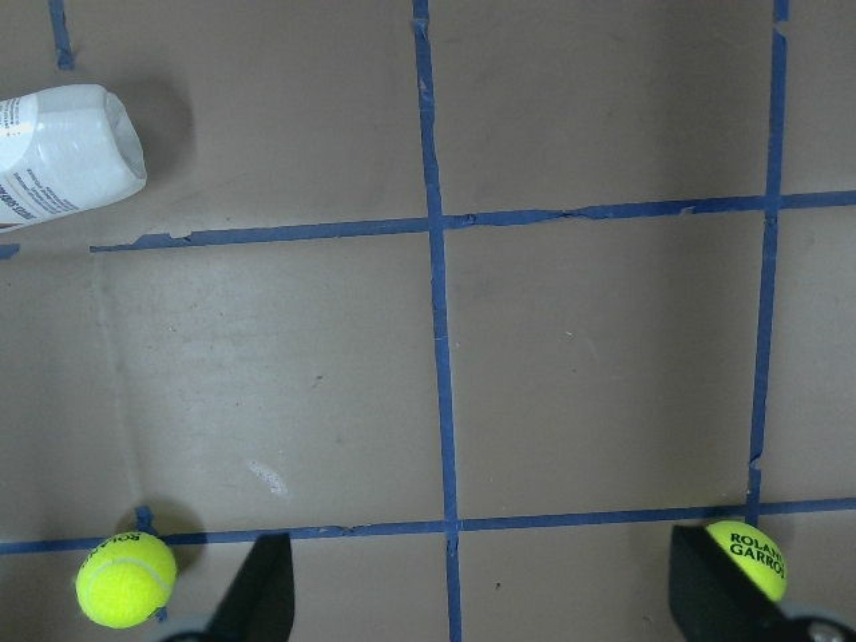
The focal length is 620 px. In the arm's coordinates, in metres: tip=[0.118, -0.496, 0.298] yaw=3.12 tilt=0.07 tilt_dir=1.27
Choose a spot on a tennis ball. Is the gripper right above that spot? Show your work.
Tennis ball: at (126, 578)
Spot straight below the gripper: (456, 333)
Offset right in the picture ≈ -0.237 m
Offset up in the picture ≈ -0.167 m
Picture right, in the arm's axes = (cos(yaw), sin(yaw)) = (cos(3.12), sin(3.12)) = (-1.000, 0.022)
Picture up, in the arm's axes = (-sin(yaw), cos(yaw)) = (-0.022, -1.000)
Move = offset right × picture right + offset up × picture up = -0.237 × (-1.000, 0.022) + (-0.167) × (-0.022, -1.000) = (0.241, 0.162) m
New position = tip + move = (0.118, -0.496) + (0.241, 0.162) = (0.359, -0.334) m
Distance to move = √(0.241² + 0.162²) = 0.290 m
Lined up (within 0.02 m)? 0.290 ≥ 0.02, so no
